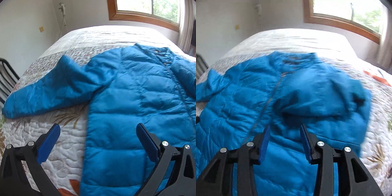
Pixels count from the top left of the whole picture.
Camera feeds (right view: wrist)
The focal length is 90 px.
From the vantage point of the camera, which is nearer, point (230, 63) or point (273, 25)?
point (230, 63)

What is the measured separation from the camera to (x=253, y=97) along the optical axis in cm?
22.1

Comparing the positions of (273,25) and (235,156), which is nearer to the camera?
(235,156)

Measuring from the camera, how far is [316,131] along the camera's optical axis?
0.152 meters

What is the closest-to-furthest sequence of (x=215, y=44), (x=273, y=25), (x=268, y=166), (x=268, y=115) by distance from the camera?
(x=268, y=166) → (x=268, y=115) → (x=215, y=44) → (x=273, y=25)

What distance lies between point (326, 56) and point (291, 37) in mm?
332

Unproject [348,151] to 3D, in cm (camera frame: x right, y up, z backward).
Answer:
(5.0, -4.6, -6.2)

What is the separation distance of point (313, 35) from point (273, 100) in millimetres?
624

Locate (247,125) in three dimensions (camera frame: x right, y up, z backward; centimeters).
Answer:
(-9.9, -5.7, -17.3)

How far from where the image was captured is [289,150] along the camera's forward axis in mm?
139

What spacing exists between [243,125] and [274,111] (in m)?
0.076

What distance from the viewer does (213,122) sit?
174 mm

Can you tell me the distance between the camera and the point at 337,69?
0.267 metres

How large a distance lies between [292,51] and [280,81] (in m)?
0.220

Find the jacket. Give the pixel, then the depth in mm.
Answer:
(239, 105), 208 mm

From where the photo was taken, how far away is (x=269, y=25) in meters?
1.300

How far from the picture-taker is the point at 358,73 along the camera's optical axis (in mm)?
285

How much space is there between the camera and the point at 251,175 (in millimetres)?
39
